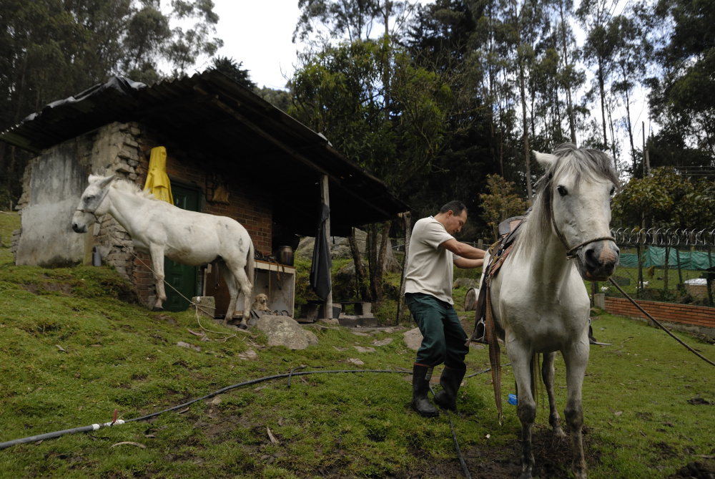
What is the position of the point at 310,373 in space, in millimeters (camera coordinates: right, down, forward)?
(-504, 1439, 4738)

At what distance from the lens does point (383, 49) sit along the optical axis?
13.5 meters

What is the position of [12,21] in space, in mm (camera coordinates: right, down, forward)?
(-17230, -10856, 21984)

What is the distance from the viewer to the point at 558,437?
11.3 ft

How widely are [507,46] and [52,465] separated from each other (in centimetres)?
2830

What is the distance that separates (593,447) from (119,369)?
4087 millimetres

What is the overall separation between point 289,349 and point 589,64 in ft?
103

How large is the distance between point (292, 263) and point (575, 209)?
7537mm

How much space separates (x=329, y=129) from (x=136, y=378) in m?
10.4

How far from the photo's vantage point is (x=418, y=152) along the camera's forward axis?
13.8 metres

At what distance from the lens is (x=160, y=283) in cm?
620

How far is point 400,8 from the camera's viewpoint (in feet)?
71.7

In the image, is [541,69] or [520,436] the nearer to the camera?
[520,436]

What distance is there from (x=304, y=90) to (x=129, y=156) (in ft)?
23.1

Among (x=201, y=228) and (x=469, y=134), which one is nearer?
(x=201, y=228)

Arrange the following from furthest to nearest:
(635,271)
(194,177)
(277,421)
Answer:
(635,271)
(194,177)
(277,421)

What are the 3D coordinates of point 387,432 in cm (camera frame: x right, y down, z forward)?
(23, 151, 346)

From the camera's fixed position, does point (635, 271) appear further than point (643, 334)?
Yes

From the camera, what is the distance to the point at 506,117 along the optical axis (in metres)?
26.9

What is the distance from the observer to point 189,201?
8.33 metres

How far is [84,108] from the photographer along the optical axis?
6.89 m

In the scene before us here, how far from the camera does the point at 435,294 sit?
3.99 metres

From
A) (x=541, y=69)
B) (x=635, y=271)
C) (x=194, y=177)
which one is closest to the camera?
(x=194, y=177)
